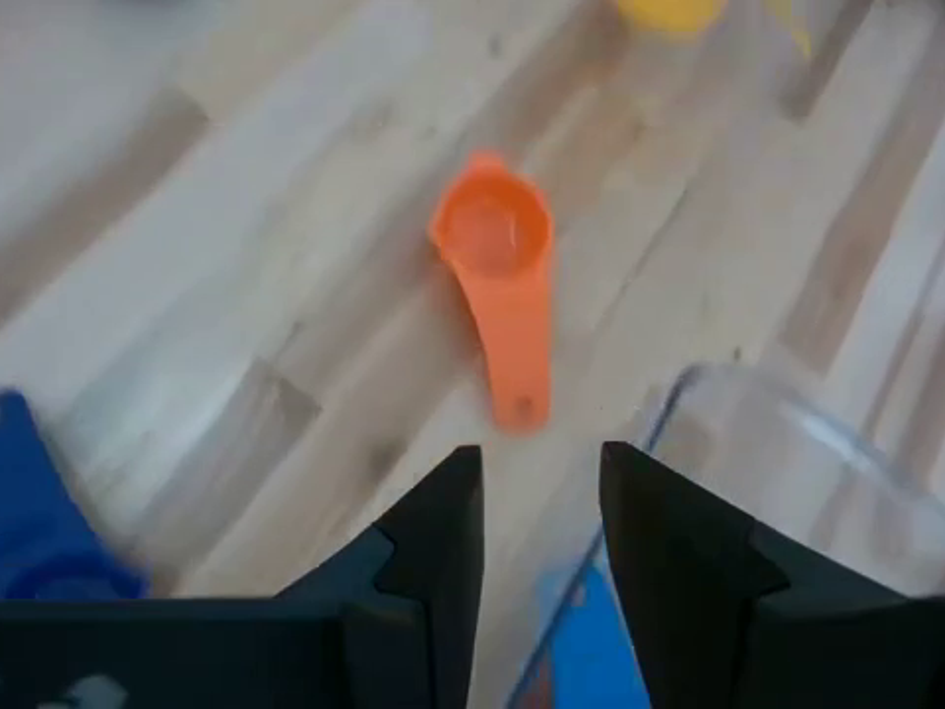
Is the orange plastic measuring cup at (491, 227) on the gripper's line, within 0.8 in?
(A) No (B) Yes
(B)
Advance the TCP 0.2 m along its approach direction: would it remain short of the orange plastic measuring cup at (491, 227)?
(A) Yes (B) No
(A)
